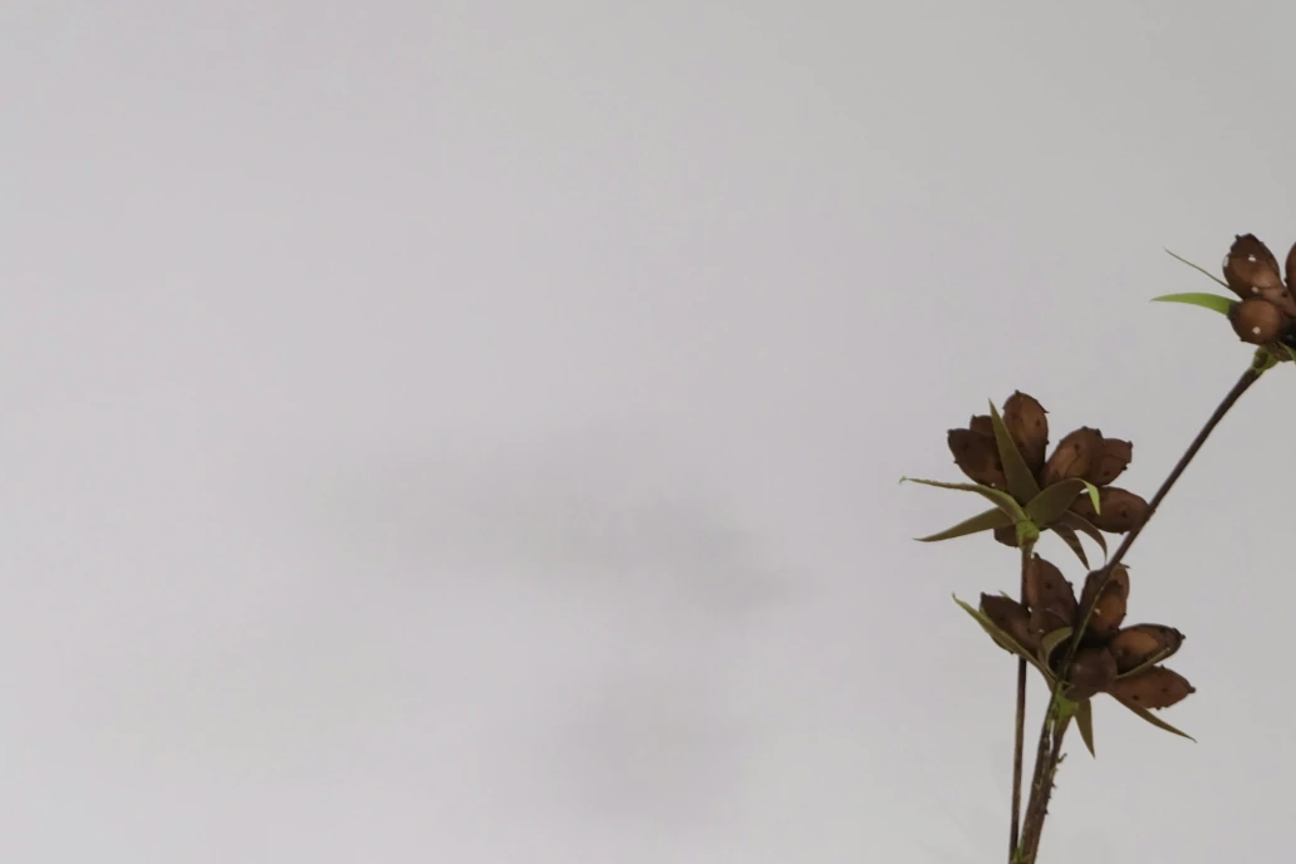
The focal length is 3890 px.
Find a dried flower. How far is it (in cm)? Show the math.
Pixel: (1099, 642)
Edges: (981, 597), (1184, 697)
Apparent span = √((1184 - 981)² + (697 - 597)²) = 226 px
True span ≈ 11.0 cm
Depth = focal length × true span / apparent span = 3890 × 11.0 / 226 = 189.3 cm
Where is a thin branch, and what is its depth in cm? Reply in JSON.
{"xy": [1058, 727], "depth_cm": 187.7}
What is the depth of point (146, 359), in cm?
191.0
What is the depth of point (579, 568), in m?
2.005
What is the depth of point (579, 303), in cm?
202.4
